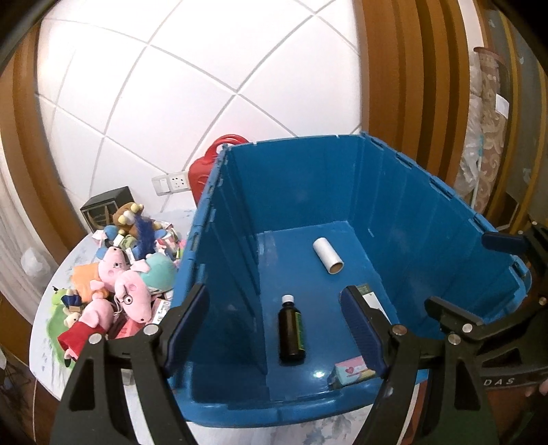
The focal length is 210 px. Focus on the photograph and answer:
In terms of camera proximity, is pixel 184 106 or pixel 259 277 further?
pixel 184 106

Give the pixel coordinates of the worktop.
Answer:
[48,308]

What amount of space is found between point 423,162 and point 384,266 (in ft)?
1.572

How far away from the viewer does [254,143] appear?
52.3 cm

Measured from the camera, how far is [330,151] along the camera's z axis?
549 mm

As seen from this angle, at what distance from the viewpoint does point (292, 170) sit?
0.573 m

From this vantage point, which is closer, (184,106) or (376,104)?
(376,104)

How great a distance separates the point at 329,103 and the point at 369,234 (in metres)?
0.475

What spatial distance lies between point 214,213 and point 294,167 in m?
0.354

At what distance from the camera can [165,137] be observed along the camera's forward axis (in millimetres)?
665

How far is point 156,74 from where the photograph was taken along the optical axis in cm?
50.3

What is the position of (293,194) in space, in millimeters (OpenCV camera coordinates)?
(61, -111, 616)

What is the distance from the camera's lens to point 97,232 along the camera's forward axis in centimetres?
60.8

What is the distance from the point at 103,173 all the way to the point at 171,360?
103.0 cm

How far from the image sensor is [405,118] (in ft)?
1.689

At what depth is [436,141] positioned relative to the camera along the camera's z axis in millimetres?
555

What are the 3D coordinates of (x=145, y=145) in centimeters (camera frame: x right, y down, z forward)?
(-50.3, -34.0, 67.1)

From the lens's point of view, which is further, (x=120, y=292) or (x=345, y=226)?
(x=345, y=226)
